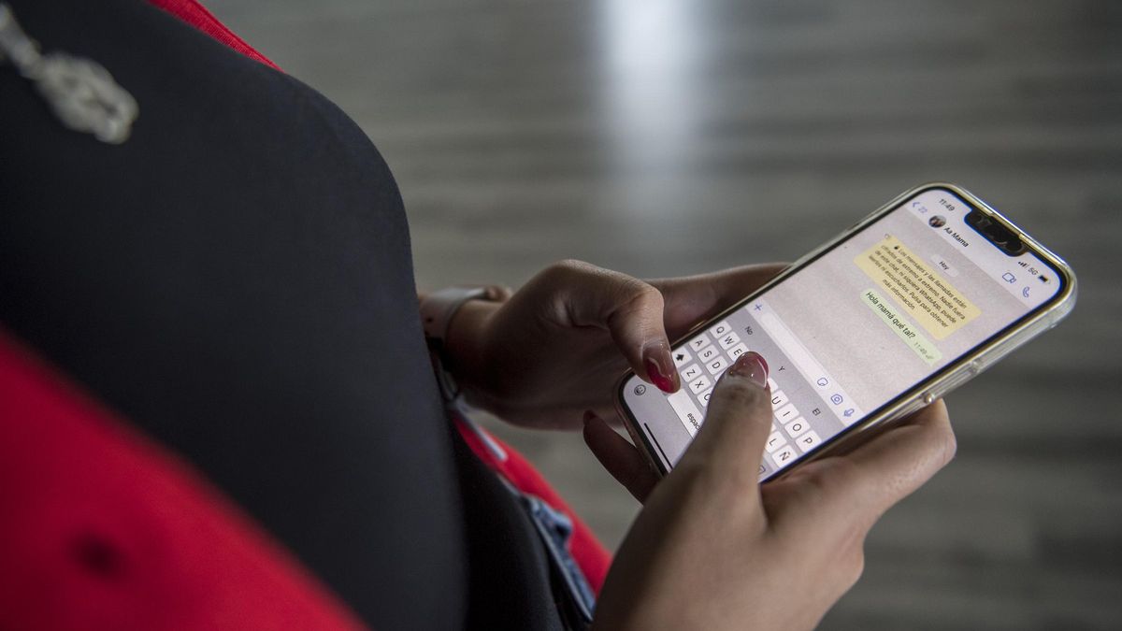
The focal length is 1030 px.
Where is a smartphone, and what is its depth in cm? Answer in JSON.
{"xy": [865, 328], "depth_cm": 36.1}
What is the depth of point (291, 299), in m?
0.26
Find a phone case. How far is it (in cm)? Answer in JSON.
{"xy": [935, 380], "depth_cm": 33.8}
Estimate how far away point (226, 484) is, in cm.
23.5
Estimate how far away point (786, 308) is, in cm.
37.6
